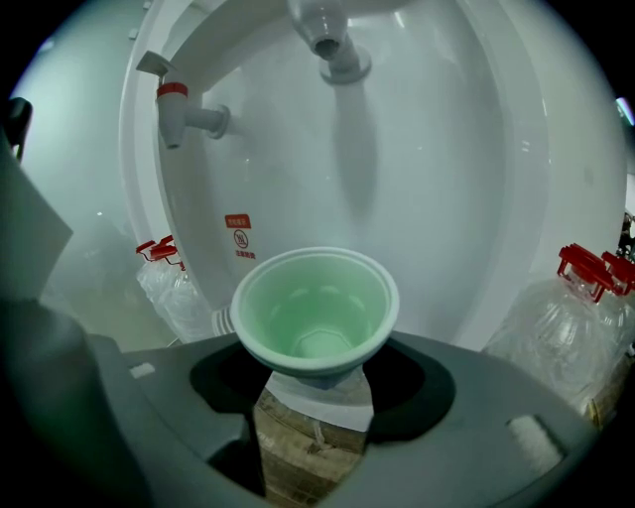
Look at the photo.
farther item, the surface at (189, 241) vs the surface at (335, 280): The surface at (189, 241)
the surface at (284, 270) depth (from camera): 8.5cm
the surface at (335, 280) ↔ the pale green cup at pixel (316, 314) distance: 2.8cm
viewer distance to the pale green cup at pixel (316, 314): 9.4cm
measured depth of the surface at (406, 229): 7.8cm
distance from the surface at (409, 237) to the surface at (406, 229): 0.5cm
